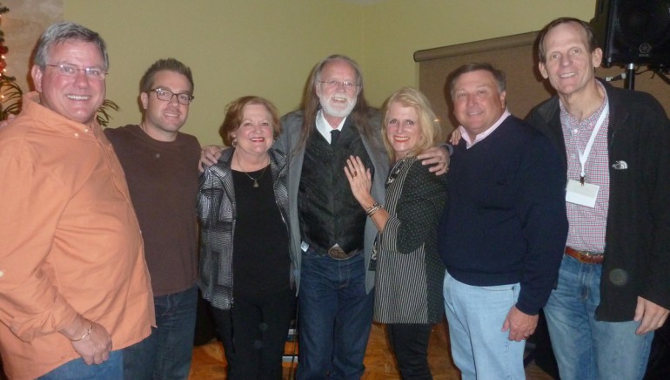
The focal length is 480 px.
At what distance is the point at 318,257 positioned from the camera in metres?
2.05

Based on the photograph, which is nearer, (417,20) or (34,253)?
(34,253)

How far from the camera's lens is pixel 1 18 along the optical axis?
9.62ft

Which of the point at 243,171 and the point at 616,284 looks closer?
the point at 616,284

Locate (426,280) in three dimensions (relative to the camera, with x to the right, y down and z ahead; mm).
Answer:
(350, 343, 1822)

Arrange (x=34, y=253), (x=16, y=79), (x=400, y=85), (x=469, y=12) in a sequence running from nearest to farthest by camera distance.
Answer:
(x=34, y=253), (x=16, y=79), (x=469, y=12), (x=400, y=85)

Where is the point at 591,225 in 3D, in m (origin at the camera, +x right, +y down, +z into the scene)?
(0.89, 0.12, 1.66)

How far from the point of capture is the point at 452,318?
1.88 meters

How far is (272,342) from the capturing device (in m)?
2.07

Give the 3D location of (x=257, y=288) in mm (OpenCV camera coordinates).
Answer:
(-323, 410, 2002)

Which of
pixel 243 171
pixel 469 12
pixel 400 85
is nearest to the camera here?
pixel 243 171

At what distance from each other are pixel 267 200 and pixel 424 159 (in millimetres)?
668

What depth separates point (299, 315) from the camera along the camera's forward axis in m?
2.17

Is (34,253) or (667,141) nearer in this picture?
(34,253)

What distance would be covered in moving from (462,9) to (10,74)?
11.3 ft

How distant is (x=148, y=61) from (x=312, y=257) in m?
2.43

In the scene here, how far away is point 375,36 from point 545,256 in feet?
12.8

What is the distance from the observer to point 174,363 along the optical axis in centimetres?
199

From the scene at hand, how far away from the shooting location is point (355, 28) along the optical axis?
200 inches

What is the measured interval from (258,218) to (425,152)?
73cm

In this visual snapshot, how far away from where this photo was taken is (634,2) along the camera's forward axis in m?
2.13

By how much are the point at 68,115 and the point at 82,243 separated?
378 millimetres

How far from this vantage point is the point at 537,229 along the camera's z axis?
5.15 feet
